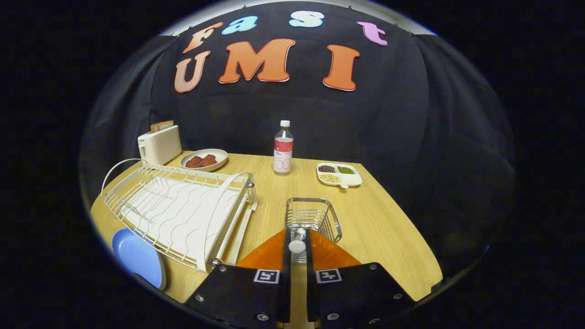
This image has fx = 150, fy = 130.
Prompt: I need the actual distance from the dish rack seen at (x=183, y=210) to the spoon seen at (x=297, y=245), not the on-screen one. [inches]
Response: 11.7 inches

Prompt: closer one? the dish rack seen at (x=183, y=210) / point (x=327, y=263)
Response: point (x=327, y=263)

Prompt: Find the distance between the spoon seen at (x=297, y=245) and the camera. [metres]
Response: 0.107 metres

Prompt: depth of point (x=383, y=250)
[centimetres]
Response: 20.4 centimetres

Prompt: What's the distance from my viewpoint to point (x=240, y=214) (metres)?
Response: 0.287 metres

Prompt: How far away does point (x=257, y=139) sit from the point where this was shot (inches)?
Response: 26.5 inches

